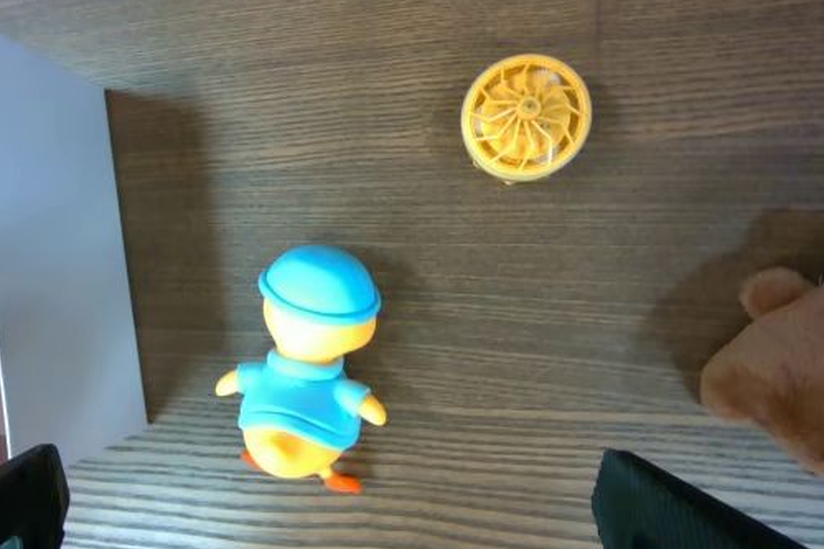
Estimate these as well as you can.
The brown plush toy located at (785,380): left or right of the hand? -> right
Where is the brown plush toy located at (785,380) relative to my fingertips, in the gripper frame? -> 0.152 metres right, 0.035 metres down, 0.078 metres forward
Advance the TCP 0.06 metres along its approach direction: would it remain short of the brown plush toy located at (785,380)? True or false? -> true
